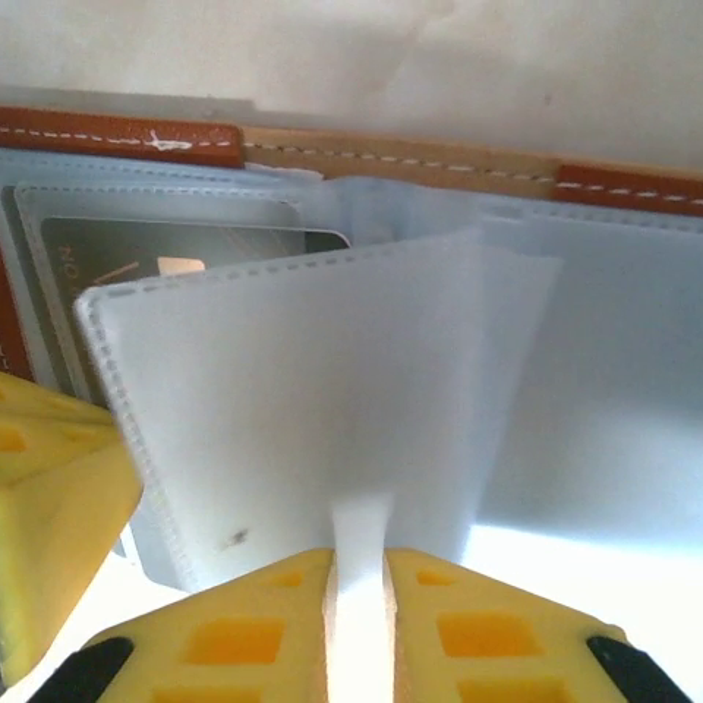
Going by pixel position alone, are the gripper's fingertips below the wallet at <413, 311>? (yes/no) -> Yes
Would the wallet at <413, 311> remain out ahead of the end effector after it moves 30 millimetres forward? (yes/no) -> No
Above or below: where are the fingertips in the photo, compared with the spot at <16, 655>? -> Above
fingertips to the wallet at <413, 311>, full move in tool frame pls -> Right 8 millimetres; up 41 millimetres; forward 11 millimetres
